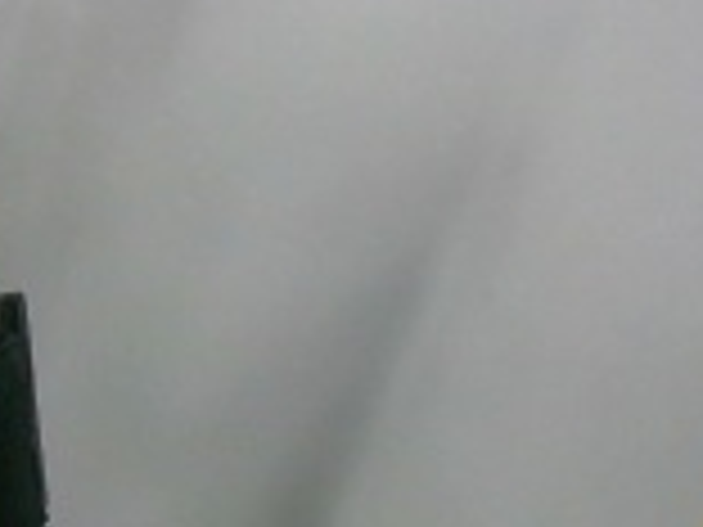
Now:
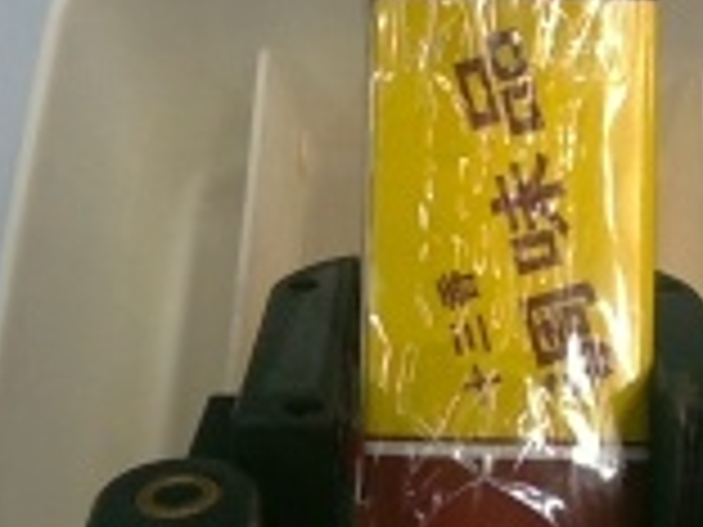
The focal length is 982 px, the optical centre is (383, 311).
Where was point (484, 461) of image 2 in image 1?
out of view
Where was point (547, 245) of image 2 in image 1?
out of view
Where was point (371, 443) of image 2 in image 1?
moved
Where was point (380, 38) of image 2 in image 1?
out of view
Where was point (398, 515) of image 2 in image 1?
moved
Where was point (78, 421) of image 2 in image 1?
out of view
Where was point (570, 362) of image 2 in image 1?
out of view
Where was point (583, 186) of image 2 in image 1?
out of view
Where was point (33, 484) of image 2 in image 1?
out of view
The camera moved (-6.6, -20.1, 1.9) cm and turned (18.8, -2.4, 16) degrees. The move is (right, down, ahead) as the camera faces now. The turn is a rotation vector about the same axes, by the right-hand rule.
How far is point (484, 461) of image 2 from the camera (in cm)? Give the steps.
In image 1: out of view, so can't triangulate
Estimated depth ~ 9.0 cm
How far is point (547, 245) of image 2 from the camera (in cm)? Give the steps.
In image 1: out of view, so can't triangulate
Estimated depth ~ 8.9 cm
